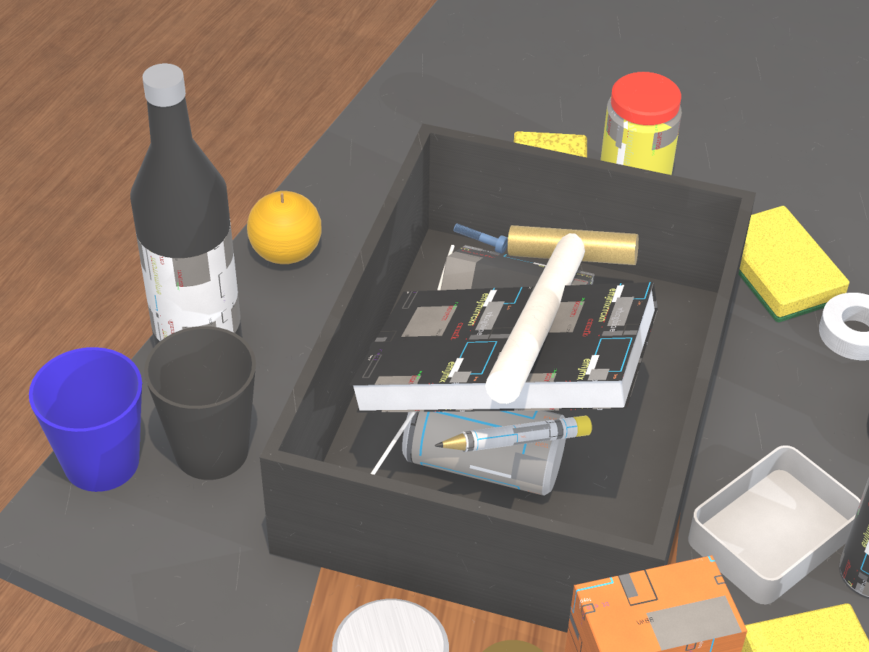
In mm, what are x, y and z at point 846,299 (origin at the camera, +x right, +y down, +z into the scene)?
(368, -24, 1423)

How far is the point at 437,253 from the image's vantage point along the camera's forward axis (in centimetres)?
147.7

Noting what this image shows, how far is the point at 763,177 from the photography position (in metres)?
1.56

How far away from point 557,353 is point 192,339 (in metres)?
0.30

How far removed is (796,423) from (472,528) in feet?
1.16

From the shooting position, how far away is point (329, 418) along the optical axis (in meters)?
1.29

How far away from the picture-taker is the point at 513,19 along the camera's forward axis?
1.74 m

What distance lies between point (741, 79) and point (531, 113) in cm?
23.1

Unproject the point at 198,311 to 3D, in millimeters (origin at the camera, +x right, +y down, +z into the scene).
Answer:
(-194, -12, 1305)

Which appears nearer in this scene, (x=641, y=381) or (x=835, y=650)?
(x=835, y=650)

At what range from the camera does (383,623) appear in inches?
45.78

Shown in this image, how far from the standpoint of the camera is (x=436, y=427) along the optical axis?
125.7 cm

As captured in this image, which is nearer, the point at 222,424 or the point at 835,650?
the point at 835,650

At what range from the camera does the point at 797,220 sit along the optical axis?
152.2cm

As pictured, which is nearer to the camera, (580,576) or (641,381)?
(580,576)

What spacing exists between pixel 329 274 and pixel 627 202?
0.920ft

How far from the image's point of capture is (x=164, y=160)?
1213mm
